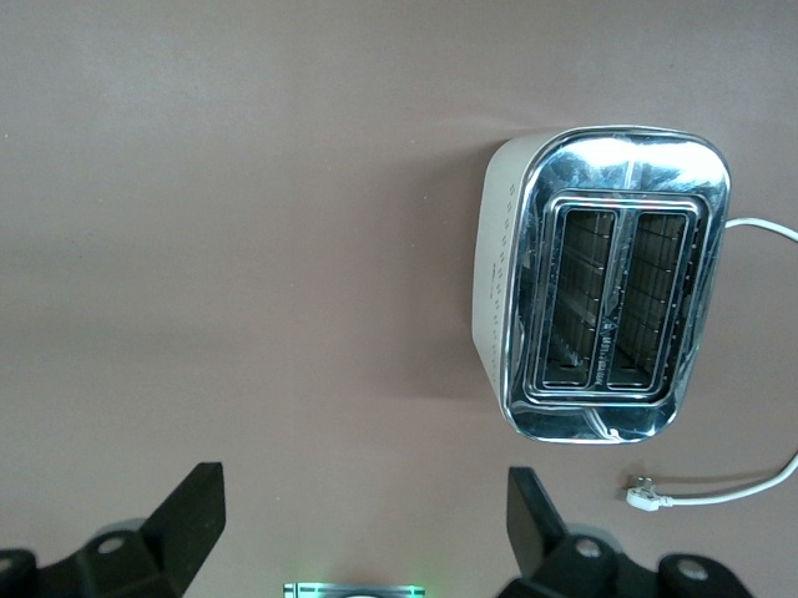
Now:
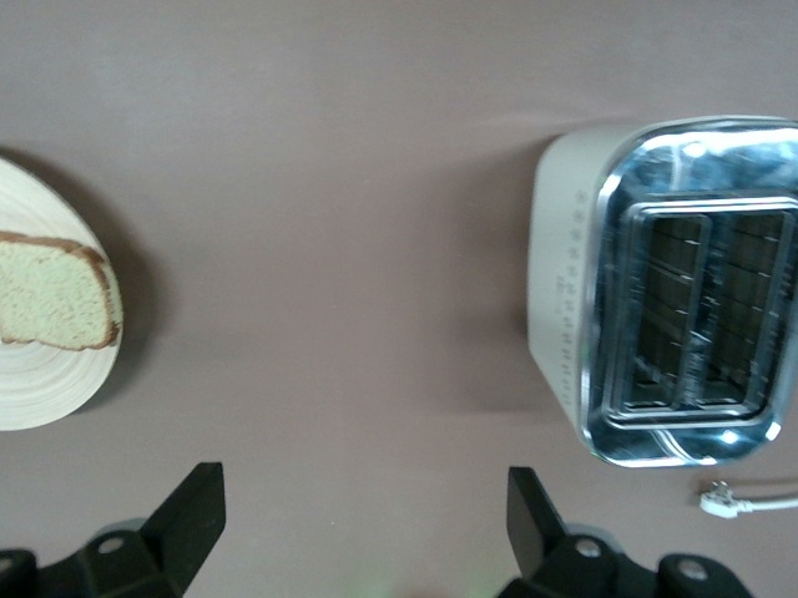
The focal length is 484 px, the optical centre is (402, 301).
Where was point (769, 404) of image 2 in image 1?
[671, 389]
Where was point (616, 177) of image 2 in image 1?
[539, 170]
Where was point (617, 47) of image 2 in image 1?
[565, 64]
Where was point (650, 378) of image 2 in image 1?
[571, 363]
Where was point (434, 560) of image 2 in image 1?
[374, 540]
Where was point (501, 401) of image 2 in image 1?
[445, 387]
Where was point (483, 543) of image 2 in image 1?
[422, 526]
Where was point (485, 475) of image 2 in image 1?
[427, 458]
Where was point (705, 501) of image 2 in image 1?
[630, 495]
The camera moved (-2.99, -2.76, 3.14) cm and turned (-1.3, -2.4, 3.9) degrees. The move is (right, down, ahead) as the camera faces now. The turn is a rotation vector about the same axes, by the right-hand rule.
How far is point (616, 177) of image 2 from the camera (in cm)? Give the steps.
In image 1: (539, 170)
Lens distortion: small
With the camera's turn undone = (539, 170) rotated by (1.3, 2.4, -3.9) degrees = (552, 147)
Shift in x = 552 - 616 = -64 px
Pixels from centre = 552 - 402 = 150 px
Depth = (focal length · move right - pixels from centre · move ahead) / shift = (484 · (-2.99) - 150 · 3.14) / (-64) = (-1447.16 - 471) / (-64) = -1918.16 / (-64) = 30.0 cm
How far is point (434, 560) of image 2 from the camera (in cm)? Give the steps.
In image 1: (374, 540)
Lens distortion: small
With the camera's turn undone = (374, 540) rotated by (1.3, 2.4, -3.9) degrees = (410, 527)
Shift in y = 527 - 560 = -33 px
Pixels from centre = 527 - 301 = 226 px
Depth = (focal length · move down - pixels from centre · move ahead) / shift = (484 · (-2.76) - 226 · 3.14) / (-33) = (-1335.84 - 709.64) / (-33) = -2045.48 / (-33) = 62.0 cm
